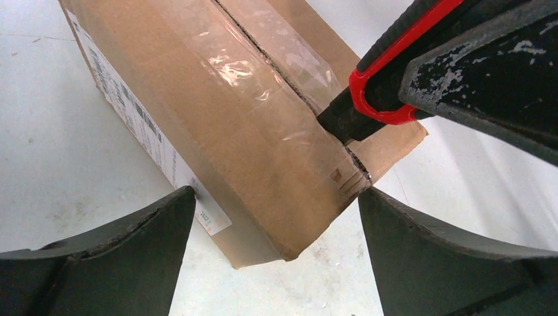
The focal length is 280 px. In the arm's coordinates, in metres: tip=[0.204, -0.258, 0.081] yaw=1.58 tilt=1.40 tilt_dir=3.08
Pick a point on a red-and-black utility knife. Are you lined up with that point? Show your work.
Red-and-black utility knife: at (388, 85)
Going straight down, the gripper lands at: (276, 192)
Error right in the picture: about 0.008 m
Error up in the picture: about 0.008 m
Picture right, in the arm's axes = (cos(yaw), sin(yaw)) = (cos(1.58), sin(1.58)) = (-0.009, 1.000)
Picture up, in the arm's axes = (-sin(yaw), cos(yaw)) = (-1.000, -0.009)
Move = error right * picture right + error up * picture up = 0.008 * (-0.009, 1.000) + 0.008 * (-1.000, -0.009) = (-0.008, 0.008) m
Target = tip + move = (0.204, -0.258) + (-0.008, 0.008) = (0.196, -0.250) m
Length of the move = sqrt((-0.008)^2 + 0.008^2) = 0.011 m
Lined up (within 0.02 m)? 0.011 < 0.02, so yes
